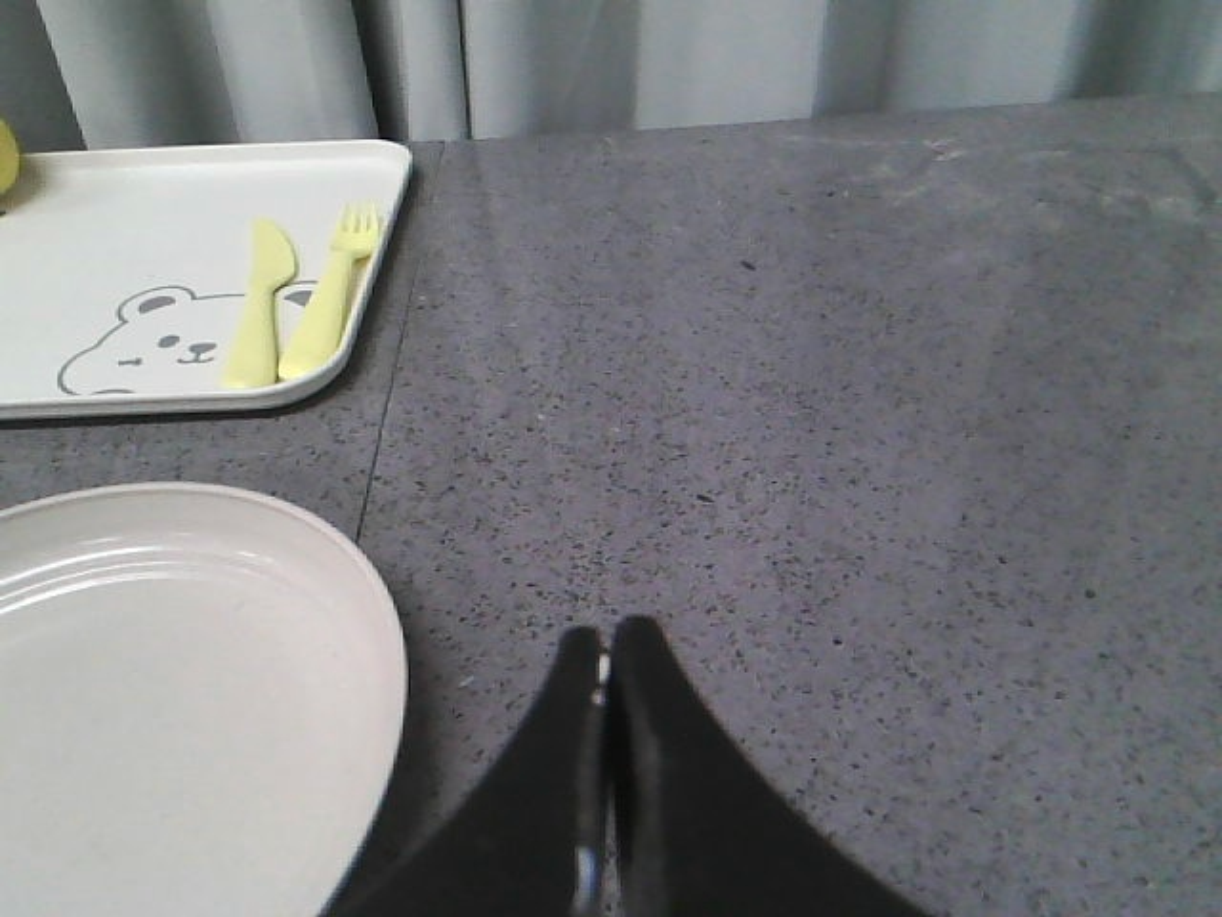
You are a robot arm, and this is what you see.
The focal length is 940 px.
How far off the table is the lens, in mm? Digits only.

233

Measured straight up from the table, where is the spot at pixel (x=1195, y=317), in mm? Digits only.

0

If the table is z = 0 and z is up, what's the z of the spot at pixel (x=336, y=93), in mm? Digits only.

36

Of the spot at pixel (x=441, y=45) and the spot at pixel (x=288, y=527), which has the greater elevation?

spot at pixel (x=441, y=45)

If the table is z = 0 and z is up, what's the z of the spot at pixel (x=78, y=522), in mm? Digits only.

20

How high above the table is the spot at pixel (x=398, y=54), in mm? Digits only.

53

